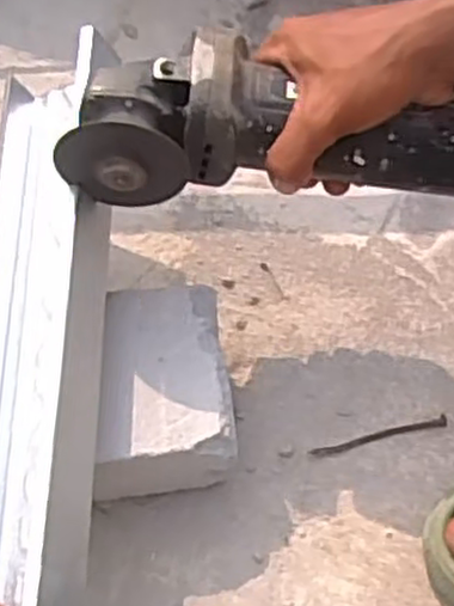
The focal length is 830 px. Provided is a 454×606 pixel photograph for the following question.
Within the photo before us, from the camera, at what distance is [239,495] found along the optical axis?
0.547 m

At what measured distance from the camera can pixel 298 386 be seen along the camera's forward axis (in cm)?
59.2

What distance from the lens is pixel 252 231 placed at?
0.655 metres

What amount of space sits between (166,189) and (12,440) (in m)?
0.170

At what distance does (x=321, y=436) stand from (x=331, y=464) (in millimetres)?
20

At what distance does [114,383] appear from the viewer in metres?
0.498

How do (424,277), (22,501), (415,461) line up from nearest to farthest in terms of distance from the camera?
(22,501) < (415,461) < (424,277)

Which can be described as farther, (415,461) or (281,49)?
(415,461)

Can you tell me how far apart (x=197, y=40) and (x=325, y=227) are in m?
0.226

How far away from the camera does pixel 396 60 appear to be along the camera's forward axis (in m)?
0.446

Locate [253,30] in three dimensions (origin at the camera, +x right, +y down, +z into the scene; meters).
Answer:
(0.022, -0.239, 0.772)

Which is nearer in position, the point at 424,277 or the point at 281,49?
the point at 281,49

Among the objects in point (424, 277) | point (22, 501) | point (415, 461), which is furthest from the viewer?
point (424, 277)

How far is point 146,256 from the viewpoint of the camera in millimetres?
638

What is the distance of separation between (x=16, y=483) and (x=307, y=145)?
0.247 meters

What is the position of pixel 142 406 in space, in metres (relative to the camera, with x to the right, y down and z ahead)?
(-0.051, 0.063, 0.493)

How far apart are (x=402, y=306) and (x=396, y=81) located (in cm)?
21.7

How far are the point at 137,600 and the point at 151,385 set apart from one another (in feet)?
0.451

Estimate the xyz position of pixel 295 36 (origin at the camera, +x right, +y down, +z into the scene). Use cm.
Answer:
(3.7, -14.6, 48.1)

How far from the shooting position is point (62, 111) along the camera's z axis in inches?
23.33

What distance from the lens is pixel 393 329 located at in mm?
620

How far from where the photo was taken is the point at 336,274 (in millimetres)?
641
